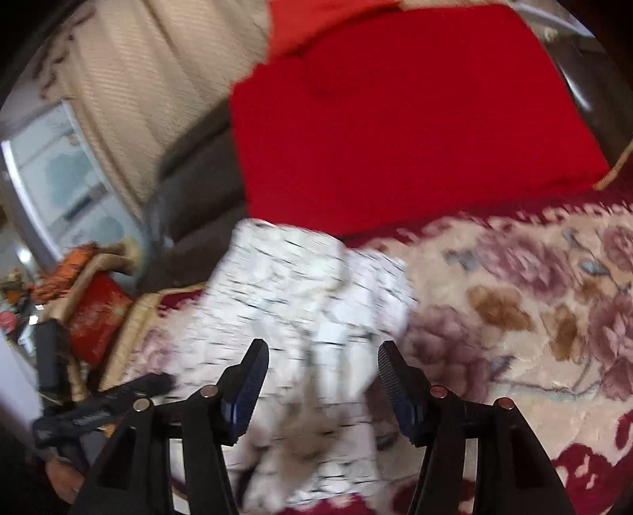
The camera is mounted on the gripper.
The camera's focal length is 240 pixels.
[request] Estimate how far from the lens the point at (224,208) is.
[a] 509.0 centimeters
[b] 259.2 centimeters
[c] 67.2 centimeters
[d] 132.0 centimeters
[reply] [c]
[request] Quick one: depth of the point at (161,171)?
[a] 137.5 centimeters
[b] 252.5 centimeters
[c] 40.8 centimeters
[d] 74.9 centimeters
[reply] [d]
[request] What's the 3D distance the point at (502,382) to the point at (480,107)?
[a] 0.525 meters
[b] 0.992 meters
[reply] [a]
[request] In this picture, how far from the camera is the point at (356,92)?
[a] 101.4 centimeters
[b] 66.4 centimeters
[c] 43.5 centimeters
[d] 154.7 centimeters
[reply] [c]
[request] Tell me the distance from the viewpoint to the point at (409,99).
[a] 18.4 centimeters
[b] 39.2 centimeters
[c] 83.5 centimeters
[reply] [b]
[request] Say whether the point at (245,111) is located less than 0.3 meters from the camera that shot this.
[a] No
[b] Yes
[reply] [a]
